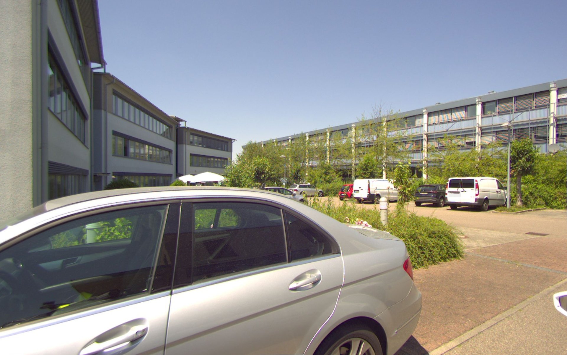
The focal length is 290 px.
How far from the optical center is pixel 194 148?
156ft

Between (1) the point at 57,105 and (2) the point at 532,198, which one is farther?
(2) the point at 532,198

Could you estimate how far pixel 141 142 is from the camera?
30192 millimetres

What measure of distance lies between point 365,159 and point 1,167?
23550mm

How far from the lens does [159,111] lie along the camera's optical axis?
34.7 meters

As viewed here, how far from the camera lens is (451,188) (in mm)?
17052

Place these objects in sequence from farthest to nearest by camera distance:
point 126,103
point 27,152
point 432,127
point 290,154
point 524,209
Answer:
point 290,154 > point 432,127 > point 126,103 > point 524,209 > point 27,152

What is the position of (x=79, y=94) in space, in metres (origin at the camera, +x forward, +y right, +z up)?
(14.41, -10.22, 4.05)

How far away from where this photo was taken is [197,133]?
48.2 metres

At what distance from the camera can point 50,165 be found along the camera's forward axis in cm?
782

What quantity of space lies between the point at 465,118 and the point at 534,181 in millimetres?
14892

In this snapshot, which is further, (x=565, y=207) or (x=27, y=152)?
(x=565, y=207)

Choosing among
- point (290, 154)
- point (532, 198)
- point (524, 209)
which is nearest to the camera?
point (524, 209)

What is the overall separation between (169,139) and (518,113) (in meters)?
40.0

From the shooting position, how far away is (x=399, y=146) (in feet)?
129

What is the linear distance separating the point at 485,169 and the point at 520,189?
536cm

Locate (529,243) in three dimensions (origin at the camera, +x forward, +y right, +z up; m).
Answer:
(7.46, 6.26, -1.56)

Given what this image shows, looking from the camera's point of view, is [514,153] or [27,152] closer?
[27,152]

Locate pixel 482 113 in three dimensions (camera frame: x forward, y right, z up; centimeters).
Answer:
(3101, 2104, 676)

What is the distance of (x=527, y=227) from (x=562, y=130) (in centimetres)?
2304

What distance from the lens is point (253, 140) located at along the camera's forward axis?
49278mm

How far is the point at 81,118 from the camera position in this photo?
1756 centimetres

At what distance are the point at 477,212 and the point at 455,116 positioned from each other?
29122 millimetres
